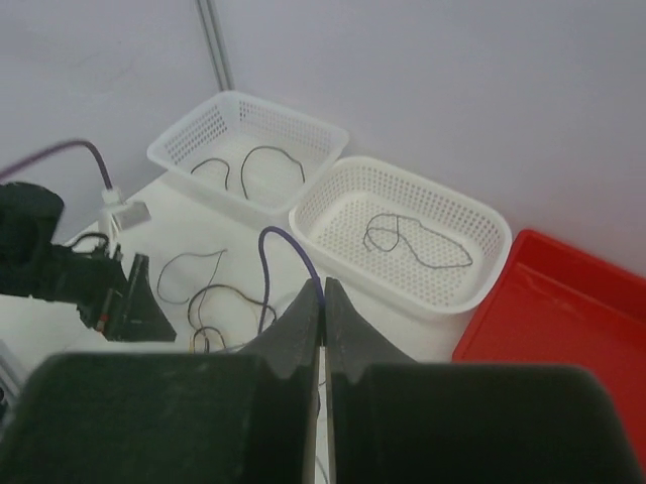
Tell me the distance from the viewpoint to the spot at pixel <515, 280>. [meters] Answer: About 0.692 m.
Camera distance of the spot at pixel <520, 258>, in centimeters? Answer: Somewhere near 69.8 cm.
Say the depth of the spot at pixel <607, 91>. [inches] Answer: I'd say 19.1 in.
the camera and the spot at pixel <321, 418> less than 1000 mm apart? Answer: yes
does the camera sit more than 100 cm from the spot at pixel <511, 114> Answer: no
